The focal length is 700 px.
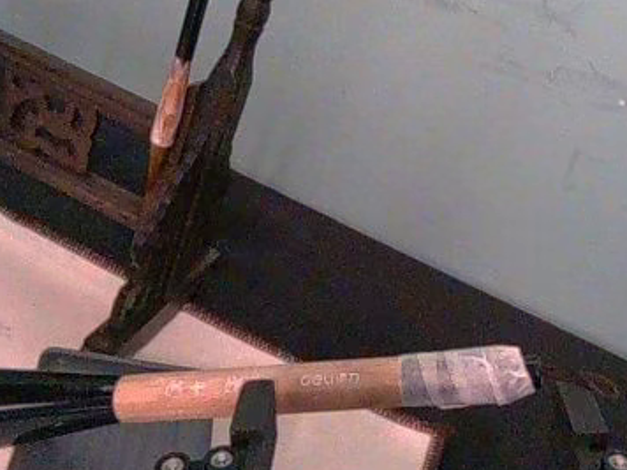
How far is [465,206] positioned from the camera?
45.8cm

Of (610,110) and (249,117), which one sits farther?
(249,117)

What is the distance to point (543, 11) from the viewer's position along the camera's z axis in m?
0.389

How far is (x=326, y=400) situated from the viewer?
187 millimetres

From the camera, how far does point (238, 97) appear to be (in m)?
0.284

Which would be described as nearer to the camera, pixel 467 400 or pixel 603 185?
pixel 467 400

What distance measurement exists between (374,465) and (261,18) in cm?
19.9

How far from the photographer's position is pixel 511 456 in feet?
1.137

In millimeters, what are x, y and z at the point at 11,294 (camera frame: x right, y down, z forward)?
(-139, 27, 337)

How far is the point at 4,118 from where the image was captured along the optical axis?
33.0cm

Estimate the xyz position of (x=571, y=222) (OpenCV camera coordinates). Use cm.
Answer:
(16.7, -0.8, 43.6)

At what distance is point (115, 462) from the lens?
0.741 ft

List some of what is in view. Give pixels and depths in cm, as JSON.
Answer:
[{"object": "handle", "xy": [317, 386], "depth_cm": 18.7}]

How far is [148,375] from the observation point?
0.674ft

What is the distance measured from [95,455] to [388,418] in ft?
0.511

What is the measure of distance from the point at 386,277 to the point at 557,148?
5.34 inches

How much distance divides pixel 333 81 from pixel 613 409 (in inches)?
10.52
